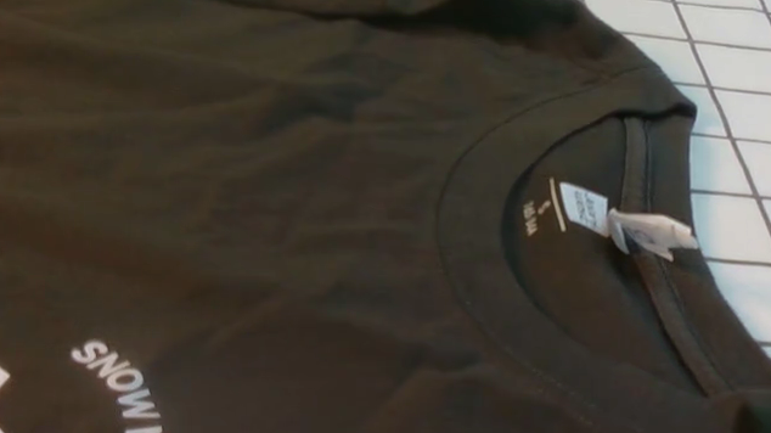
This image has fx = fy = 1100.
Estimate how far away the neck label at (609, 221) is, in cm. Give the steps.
Real span ~ 4.7 cm
Opposite edges: (562, 206), (689, 249)
Apparent span = sqrt((689 - 562)**2 + (249 - 206)**2) = 134 px
Depth = focal length * real span / apparent span = 1100 * 4.7 / 134 = 38.6 cm
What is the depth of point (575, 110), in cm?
44.7
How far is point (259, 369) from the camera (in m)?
0.320
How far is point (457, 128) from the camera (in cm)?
42.6
